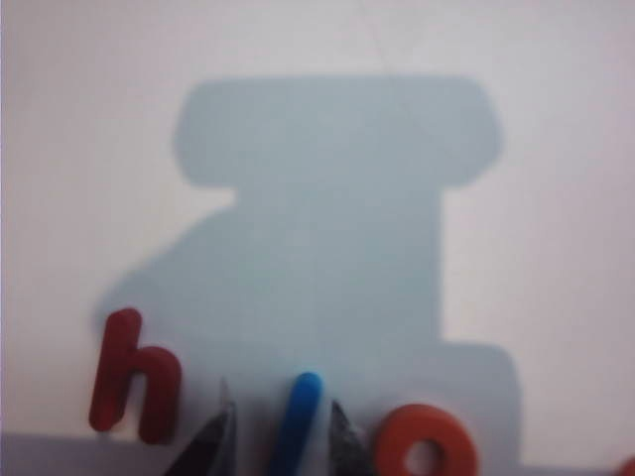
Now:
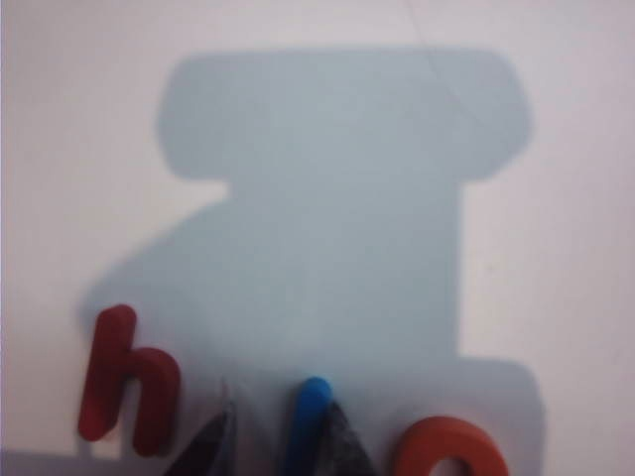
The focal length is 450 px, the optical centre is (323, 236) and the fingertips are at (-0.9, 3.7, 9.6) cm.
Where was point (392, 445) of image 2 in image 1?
[372, 431]
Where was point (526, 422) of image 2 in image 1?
[501, 405]
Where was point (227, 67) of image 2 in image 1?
[232, 93]
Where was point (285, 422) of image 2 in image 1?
[278, 414]
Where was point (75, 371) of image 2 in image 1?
[86, 368]
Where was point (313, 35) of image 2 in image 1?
[302, 65]
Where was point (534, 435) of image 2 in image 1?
[509, 416]
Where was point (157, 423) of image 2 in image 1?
[161, 414]
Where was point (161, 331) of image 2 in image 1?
[164, 332]
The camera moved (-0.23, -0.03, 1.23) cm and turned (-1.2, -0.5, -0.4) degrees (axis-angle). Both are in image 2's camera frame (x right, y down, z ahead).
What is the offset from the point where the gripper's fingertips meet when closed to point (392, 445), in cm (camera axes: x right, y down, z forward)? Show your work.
Same point in image 1: (372, 431)
Lens distortion: small
With the camera's turn undone = (372, 431) rotated by (1.2, 0.5, 0.4) degrees = (374, 420)
Parallax in y = 420 − 445 = -25 px
Pixels from centre = 420 − 236 = 184 px
Depth = (focal length × move down − pixels from centre × move ahead) / parallax = (450 × (-0.03) − 184 × 1.23) / (-25) = (-13.5 − 226.32) / (-25) = -239.82 / (-25) = 9.6 cm
Right of the camera = (x − centre x) × depth / focal length = (392 − 323) × 9.6 / 450 = 1.5 cm
Down from the camera = (y − centre y) × depth / focal length = (445 − 236) × 9.6 / 450 = 4.5 cm
From the fingertips = (right, down, depth) − fingertips = (1.5, 4.5, 9.6) − (-0.9, 3.7, 9.6) = (2.4, 0.8, 0.0) cm
Is that point where the fingertips would close? maybe
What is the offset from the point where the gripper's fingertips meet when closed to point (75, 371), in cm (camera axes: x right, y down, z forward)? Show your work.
Same point in image 1: (86, 368)
Lens distortion: small
With the camera's turn undone = (86, 368) rotated by (1.2, 0.5, 0.4) degrees = (91, 356)
Parallax in x = 91 − 75 = 16 px
Pixels from centre = 91 − 323 = -232 px
Depth = (focal length × move right − pixels from centre × move ahead) / parallax = (450 × (-0.23) − (-232) × 1.23) / 16 = (-103.5 − (-285.36)) / 16 = 181.86 / 16 = 11.4 cm
Right of the camera = (x − centre x) × depth / focal length = (75 − 323) × 11.4 / 450 = -6.3 cm
Down from the camera = (y − centre y) × depth / focal length = (371 − 236) × 11.4 / 450 = 3.4 cm
From the fingertips = (right, down, depth) − fingertips = (-6.3, 3.4, 11.4) − (-0.9, 3.7, 9.6) = (-5.4, -0.3, 1.8) cm
Is that point where the fingertips would close? no
